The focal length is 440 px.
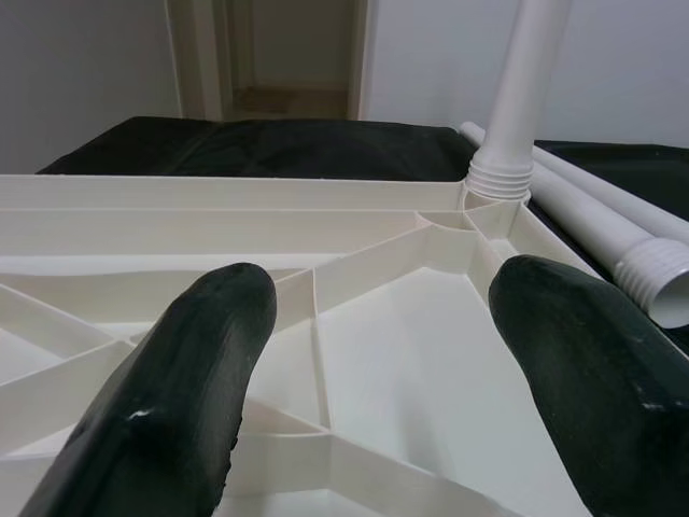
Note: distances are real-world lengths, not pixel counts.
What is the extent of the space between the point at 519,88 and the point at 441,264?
0.424 ft

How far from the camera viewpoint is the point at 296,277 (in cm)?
22.0

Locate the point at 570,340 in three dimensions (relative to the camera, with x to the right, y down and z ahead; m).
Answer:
(0.035, 0.014, 0.072)

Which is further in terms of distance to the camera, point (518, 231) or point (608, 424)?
point (518, 231)

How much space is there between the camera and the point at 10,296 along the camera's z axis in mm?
196

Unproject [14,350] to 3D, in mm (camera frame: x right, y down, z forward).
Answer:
(-149, 41, 190)

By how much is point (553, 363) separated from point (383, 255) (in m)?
0.189

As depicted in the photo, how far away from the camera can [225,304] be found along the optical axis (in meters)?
0.076

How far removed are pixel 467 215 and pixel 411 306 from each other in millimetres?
94

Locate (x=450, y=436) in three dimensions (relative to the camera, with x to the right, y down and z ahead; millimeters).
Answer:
(39, 72, 176)

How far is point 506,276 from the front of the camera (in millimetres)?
95

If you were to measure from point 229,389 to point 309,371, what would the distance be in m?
0.131

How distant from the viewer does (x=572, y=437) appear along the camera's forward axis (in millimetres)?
70

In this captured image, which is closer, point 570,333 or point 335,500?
point 570,333

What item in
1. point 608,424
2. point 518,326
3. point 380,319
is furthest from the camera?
point 380,319

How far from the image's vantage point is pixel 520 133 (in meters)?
0.303

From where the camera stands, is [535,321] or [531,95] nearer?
[535,321]

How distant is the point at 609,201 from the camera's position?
40.9 centimetres

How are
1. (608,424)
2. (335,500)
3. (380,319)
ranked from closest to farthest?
1. (608,424)
2. (335,500)
3. (380,319)

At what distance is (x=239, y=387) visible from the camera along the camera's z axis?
7.9 cm

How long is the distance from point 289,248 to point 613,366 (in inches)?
9.18

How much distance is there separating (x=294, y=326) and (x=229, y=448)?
14.5cm

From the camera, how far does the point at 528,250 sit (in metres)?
0.302
